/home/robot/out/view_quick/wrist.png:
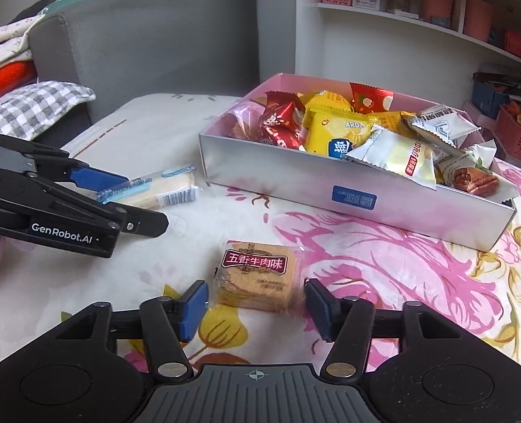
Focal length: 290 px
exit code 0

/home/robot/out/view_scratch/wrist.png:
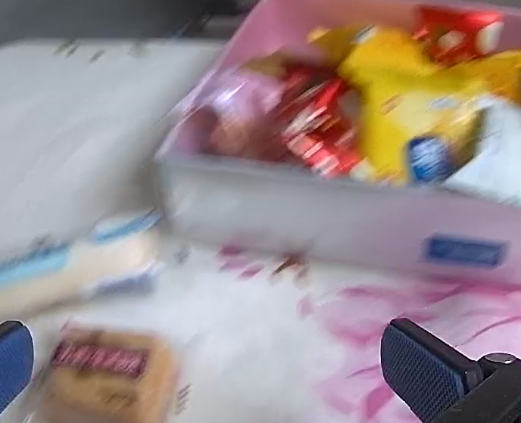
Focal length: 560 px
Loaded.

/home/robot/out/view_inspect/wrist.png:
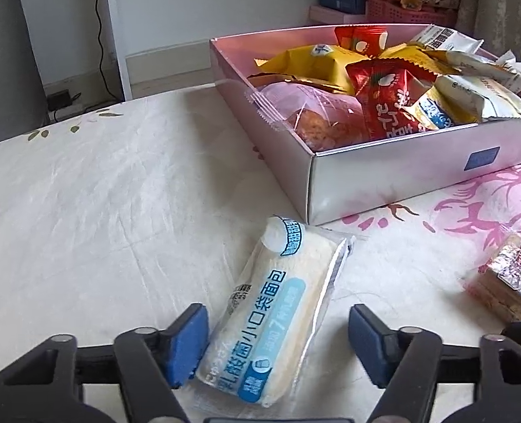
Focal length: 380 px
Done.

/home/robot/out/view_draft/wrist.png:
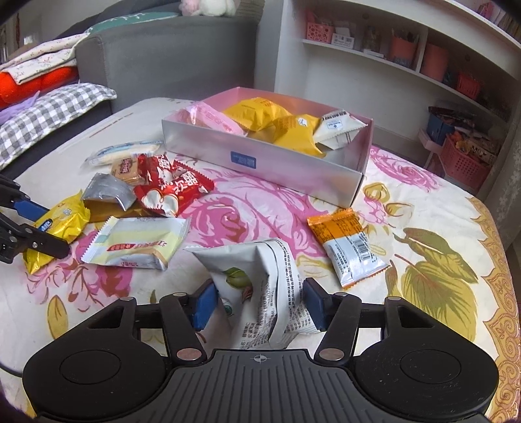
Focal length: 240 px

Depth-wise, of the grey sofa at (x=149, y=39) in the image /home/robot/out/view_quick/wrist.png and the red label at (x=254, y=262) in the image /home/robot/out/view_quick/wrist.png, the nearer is the red label.
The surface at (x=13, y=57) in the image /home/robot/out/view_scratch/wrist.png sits 40.8 cm from the camera.
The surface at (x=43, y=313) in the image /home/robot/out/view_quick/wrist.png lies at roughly 14.7 cm from the camera.
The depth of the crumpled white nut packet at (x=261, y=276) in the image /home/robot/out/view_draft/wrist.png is 11.2 cm.
